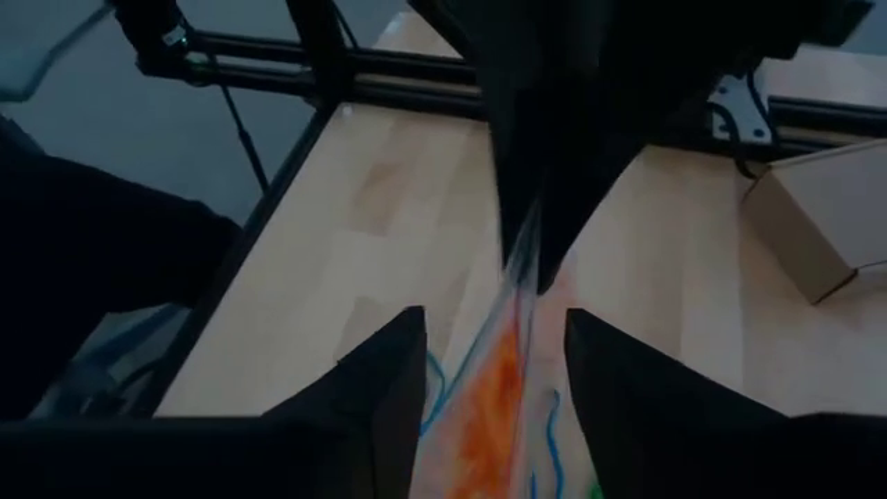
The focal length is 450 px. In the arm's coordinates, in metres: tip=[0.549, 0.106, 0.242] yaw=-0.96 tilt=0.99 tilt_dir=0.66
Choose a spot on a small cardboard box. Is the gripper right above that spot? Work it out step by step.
Small cardboard box: pixel (814, 203)
Going straight down, the gripper lands at: (487, 487)
Gap right in the image ≈ 0.254 m
Gap up in the image ≈ 0.180 m
Image right, in the arm's axes = (cos(yaw), sin(yaw)) = (cos(-0.96), sin(-0.96)) = (0.574, -0.819)
Image up, in the arm's axes = (-sin(yaw), cos(yaw)) = (0.819, 0.574)
Move = gap right × image right + gap up × image up = 0.254 × (0.574, -0.819) + 0.180 × (0.819, 0.574) = (0.293, -0.105) m
Target = tip + move = (0.549, 0.106) + (0.293, -0.105) = (0.842, 0.001) m
Distance to move = √(0.293² + (-0.105)²) = 0.311 m
Lined up (within 0.02 m)? 0.311 ≥ 0.02, so no
